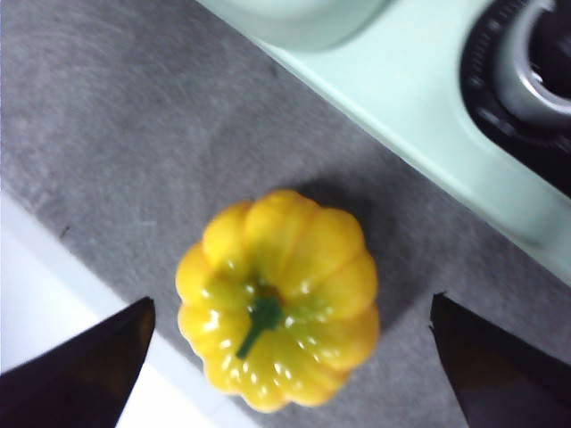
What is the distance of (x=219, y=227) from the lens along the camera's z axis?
153 millimetres

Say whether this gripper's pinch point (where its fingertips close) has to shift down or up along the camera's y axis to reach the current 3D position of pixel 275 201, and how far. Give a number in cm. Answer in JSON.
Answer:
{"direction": "up", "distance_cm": 3.4}

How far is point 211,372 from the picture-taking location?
0.152 m

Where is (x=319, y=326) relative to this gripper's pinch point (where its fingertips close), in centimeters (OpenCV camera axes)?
(0.8, 1.0, 1.6)

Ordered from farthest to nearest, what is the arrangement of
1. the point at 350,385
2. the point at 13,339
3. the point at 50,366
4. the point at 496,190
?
the point at 13,339 > the point at 350,385 > the point at 496,190 > the point at 50,366

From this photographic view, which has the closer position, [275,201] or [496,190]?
[496,190]

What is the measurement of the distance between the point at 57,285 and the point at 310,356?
16.0 cm

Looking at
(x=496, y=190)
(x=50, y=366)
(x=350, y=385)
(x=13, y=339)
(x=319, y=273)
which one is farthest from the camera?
(x=13, y=339)

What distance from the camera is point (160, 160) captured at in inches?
7.99

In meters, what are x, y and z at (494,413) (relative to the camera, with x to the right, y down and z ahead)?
(0.045, 0.045, 0.090)

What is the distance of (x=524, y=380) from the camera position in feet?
0.261

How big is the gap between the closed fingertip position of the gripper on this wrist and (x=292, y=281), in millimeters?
18

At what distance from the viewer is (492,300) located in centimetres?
17.0

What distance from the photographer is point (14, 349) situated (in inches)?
9.30

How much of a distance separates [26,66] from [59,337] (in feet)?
0.494

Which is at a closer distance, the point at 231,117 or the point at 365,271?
the point at 365,271

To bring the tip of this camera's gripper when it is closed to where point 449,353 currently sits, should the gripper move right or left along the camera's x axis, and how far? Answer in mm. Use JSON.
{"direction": "right", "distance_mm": 41}

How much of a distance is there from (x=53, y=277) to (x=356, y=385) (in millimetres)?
173

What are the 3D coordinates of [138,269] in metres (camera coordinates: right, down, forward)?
(-0.081, 0.030, 0.211)

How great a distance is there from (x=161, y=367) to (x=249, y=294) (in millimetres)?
101

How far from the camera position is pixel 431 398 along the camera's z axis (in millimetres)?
179

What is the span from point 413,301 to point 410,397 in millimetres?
44

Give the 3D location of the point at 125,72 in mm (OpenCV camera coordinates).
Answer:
(-84, -71, 203)

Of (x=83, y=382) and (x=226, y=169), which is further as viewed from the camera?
(x=226, y=169)

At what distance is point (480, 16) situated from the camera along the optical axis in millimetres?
112

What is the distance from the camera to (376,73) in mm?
122

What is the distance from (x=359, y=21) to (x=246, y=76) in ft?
0.275
